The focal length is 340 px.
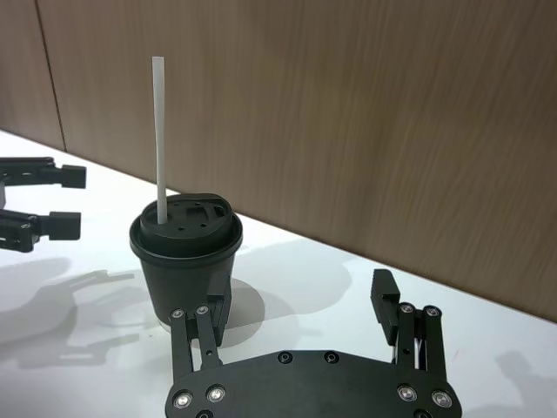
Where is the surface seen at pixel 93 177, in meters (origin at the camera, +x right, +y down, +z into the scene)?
(-0.296, -0.050, 0.539)

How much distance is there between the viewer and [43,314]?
0.304m

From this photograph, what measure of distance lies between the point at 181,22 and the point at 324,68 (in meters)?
0.198

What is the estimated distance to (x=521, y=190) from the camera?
1.074 ft

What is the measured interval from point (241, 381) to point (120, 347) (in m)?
0.220

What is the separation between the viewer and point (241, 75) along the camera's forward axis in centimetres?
41.7

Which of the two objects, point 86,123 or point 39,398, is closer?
point 39,398

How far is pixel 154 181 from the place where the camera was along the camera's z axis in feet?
1.862

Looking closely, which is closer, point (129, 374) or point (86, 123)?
point (129, 374)

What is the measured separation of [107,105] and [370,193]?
0.438 m

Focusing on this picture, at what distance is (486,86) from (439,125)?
0.050m

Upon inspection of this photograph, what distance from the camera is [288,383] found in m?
0.112

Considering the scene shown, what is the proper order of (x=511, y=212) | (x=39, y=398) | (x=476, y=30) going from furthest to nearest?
1. (x=511, y=212)
2. (x=476, y=30)
3. (x=39, y=398)

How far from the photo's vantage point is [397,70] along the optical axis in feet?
1.100

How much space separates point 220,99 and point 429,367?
397 mm

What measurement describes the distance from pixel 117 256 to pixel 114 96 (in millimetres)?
286

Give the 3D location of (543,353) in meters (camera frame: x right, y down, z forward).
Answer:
(0.269, 0.148, 0.347)

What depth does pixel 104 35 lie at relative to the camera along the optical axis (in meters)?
0.493

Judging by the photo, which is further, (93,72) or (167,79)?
(93,72)

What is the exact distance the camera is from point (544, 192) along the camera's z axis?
31.9cm

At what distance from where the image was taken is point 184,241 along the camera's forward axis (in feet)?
0.821

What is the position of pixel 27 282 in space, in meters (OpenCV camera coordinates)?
(-0.249, 0.073, 0.333)

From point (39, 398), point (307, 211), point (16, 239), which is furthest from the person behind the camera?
point (307, 211)
